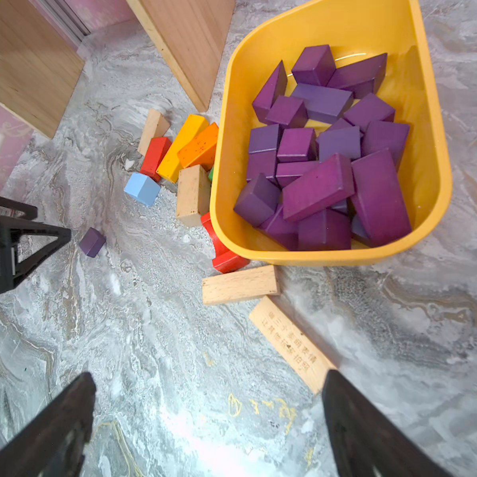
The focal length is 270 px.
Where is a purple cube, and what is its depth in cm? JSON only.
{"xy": [313, 68], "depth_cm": 27.1}
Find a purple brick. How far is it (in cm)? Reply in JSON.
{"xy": [377, 199], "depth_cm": 20.1}
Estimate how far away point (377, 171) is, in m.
0.198
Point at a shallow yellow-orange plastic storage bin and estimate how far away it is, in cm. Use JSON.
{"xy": [367, 28], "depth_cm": 26.2}
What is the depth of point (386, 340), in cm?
20.2
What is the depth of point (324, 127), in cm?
28.0
